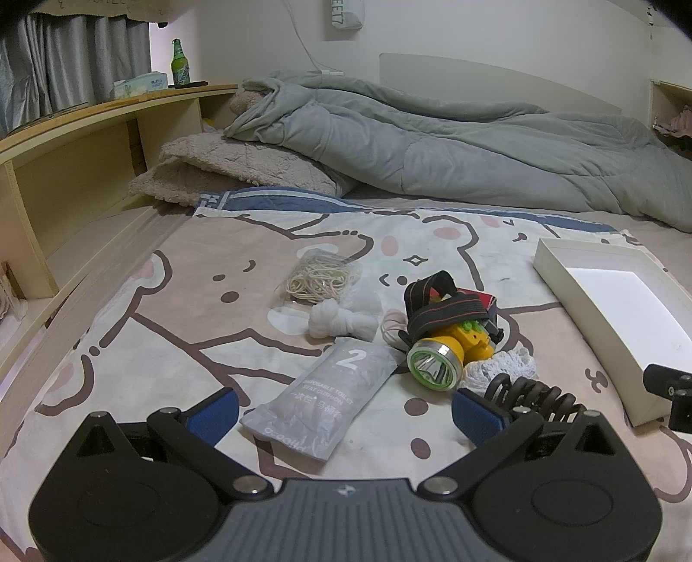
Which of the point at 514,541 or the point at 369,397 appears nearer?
the point at 514,541

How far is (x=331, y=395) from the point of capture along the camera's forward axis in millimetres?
257

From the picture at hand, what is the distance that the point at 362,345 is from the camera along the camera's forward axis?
31.6 cm

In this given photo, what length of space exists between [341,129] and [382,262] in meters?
0.390

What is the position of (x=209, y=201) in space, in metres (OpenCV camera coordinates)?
(-0.294, -0.247, 0.624)

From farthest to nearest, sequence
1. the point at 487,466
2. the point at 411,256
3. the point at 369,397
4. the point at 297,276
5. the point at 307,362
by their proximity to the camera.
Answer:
the point at 411,256
the point at 297,276
the point at 307,362
the point at 369,397
the point at 487,466

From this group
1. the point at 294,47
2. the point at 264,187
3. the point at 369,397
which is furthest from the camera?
the point at 294,47

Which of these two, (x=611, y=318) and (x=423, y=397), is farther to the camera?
(x=611, y=318)

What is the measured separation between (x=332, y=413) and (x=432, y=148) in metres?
0.711

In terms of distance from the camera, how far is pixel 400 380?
300 millimetres

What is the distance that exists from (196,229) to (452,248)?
445 mm

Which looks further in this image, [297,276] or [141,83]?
[141,83]

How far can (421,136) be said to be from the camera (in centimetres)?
74.5

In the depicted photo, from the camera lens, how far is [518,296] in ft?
1.304

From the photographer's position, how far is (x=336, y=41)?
90.2 cm

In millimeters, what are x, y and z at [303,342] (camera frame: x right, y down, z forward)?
(-45, 29, 350)

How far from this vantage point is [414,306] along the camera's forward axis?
0.299 metres

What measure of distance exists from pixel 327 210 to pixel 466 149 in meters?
0.421

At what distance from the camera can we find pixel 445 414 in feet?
0.869

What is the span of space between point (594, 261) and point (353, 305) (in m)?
0.452

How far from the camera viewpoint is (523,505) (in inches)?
1.89

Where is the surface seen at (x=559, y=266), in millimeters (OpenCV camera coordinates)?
(299, -68, 376)

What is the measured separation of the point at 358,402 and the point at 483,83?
4.306ft
